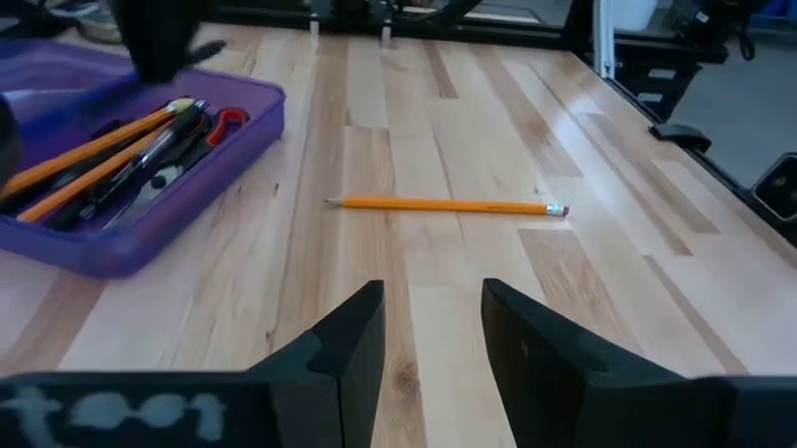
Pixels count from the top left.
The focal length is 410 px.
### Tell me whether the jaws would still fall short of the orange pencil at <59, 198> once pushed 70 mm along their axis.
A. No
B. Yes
B. Yes

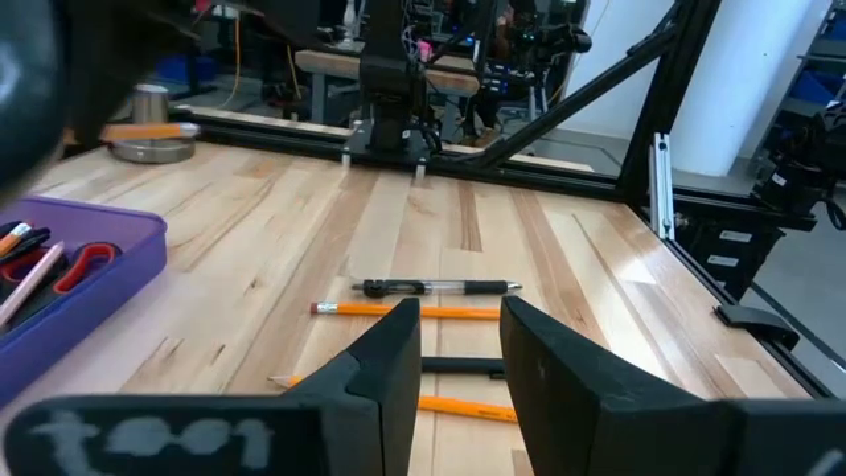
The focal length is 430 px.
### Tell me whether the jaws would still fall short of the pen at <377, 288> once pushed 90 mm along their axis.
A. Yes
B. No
A. Yes

